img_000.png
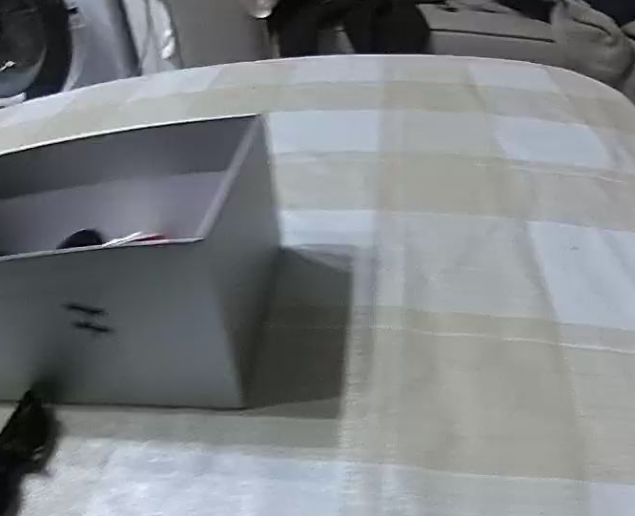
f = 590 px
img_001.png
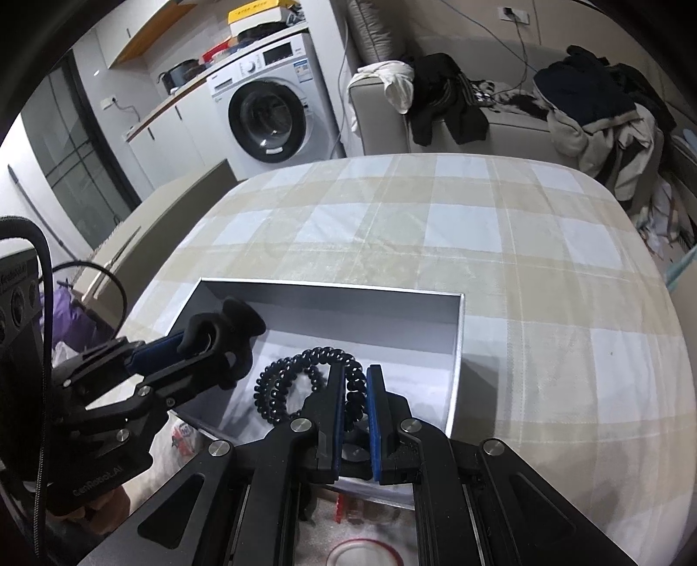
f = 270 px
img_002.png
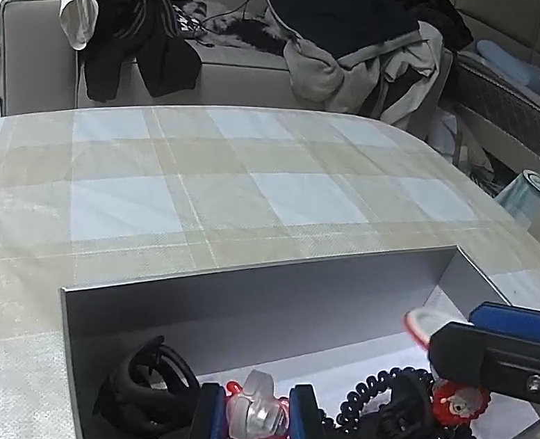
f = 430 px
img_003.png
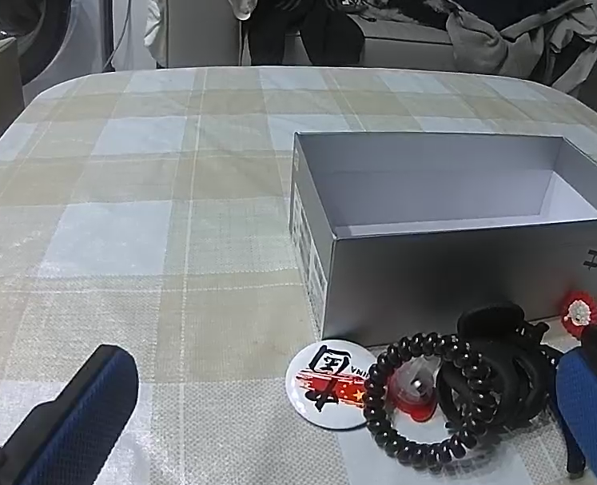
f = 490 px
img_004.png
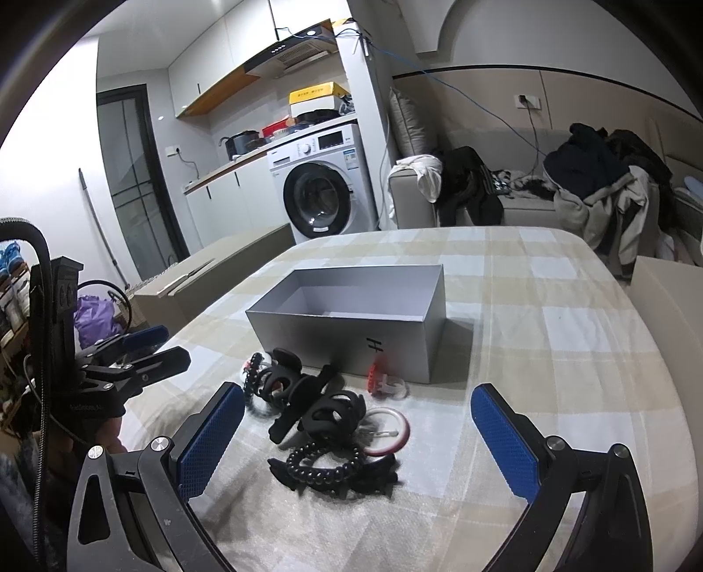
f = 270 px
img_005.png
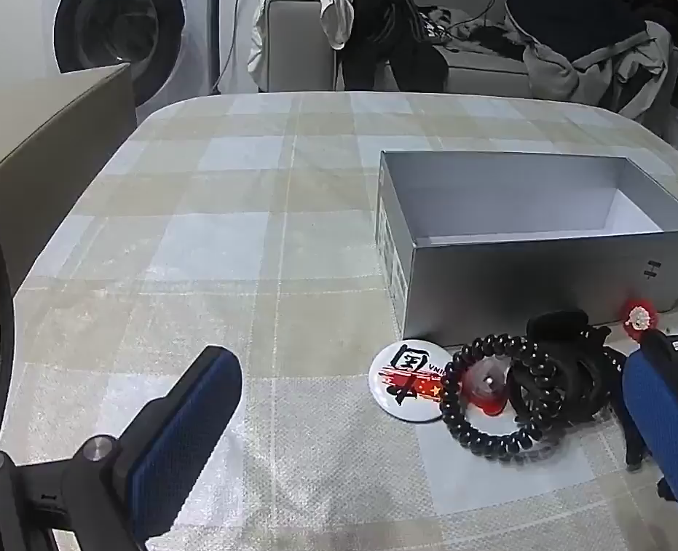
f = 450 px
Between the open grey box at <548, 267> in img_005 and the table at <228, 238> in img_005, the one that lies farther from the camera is the table.
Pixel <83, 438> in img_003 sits 3 inches from the camera.
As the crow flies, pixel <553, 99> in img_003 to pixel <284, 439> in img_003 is 23 inches.
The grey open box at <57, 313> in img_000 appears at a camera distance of 7 inches.
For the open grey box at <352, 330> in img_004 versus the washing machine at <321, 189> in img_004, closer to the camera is the open grey box.
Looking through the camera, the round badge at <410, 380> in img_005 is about 8 inches away.
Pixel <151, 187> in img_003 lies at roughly 13 inches from the camera.
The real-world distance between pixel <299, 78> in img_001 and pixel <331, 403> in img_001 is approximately 52 inches.
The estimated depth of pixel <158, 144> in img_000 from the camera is 9 inches.
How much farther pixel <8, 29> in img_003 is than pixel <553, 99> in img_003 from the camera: 23 inches.
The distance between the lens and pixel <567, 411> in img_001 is 5 inches.
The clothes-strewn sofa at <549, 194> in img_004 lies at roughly 37 inches from the camera.
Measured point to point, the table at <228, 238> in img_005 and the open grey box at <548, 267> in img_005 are 8 inches apart.
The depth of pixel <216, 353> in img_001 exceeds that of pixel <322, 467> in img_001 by 2 inches.
